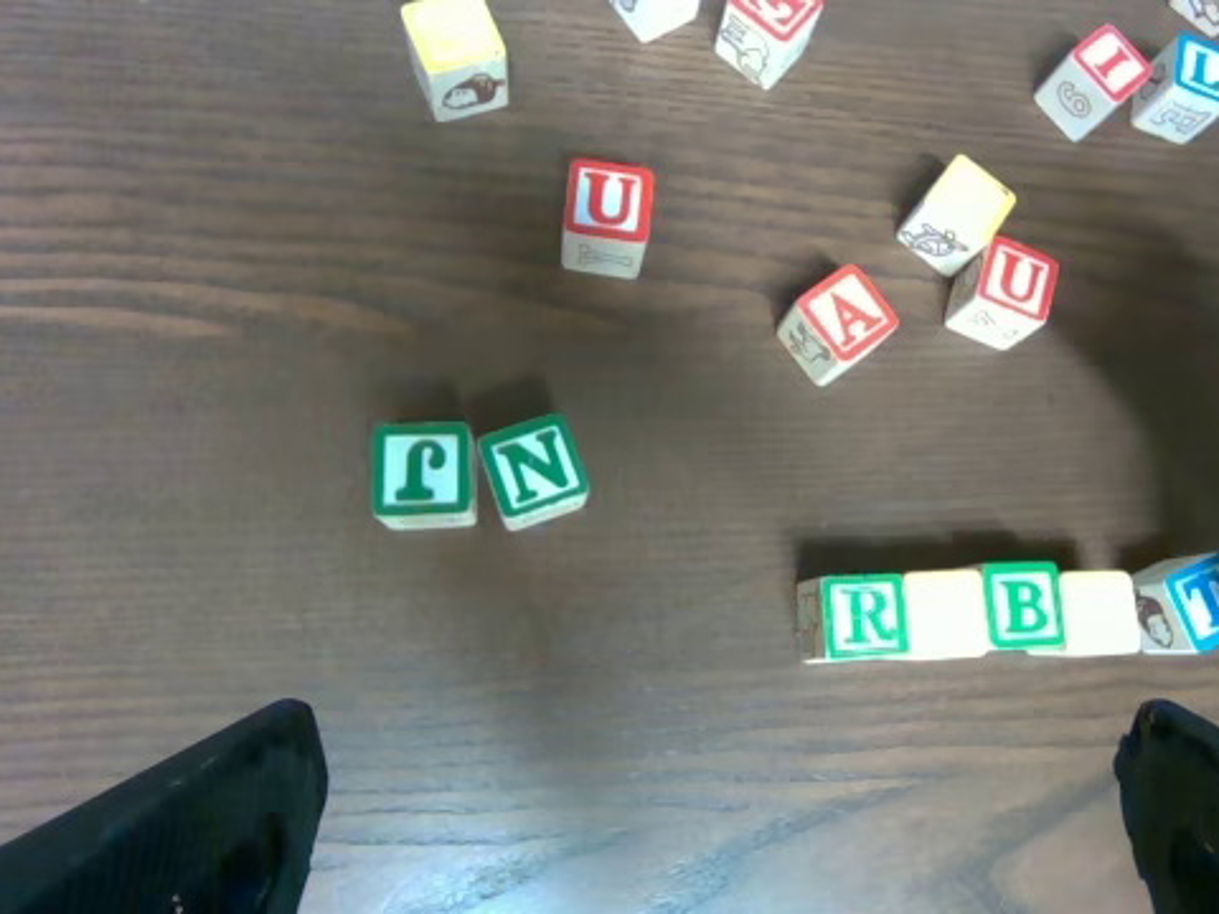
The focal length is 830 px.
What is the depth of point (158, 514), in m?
0.272
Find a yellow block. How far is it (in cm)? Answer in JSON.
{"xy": [445, 49], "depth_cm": 29.4}
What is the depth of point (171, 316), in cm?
28.6
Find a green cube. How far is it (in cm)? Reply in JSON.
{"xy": [532, 453], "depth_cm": 26.9}
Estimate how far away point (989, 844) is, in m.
0.302
